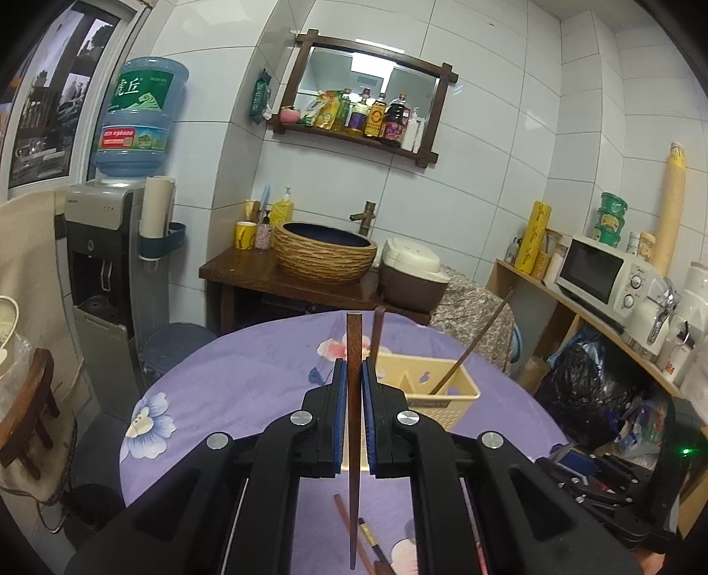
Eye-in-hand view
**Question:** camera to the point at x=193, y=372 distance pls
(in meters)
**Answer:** Roughly 0.375 m

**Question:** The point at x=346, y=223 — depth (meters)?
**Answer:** Roughly 1.219 m

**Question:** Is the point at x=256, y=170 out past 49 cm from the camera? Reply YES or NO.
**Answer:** YES

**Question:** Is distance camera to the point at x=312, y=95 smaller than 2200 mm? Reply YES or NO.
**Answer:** YES

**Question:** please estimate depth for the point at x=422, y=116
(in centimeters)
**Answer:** Roughly 104.0 cm

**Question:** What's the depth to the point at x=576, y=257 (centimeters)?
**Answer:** Roughly 85.5 cm

